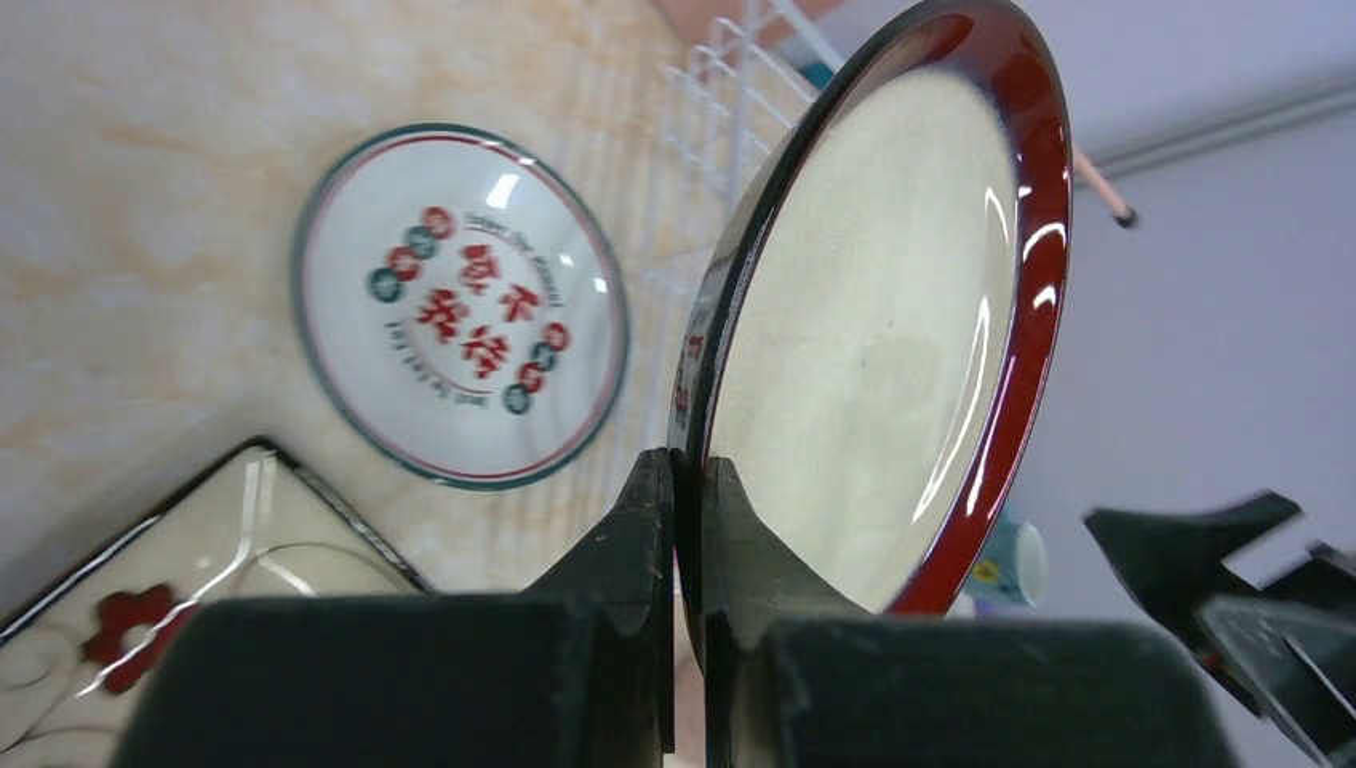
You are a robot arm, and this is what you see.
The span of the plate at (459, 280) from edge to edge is 20.7 cm.
